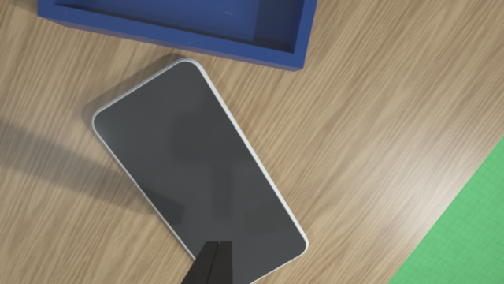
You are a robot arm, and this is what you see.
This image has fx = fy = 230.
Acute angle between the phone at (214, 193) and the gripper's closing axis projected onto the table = 59 deg
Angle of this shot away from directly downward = 13 deg
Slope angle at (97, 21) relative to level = 0 deg
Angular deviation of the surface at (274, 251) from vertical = 90 deg
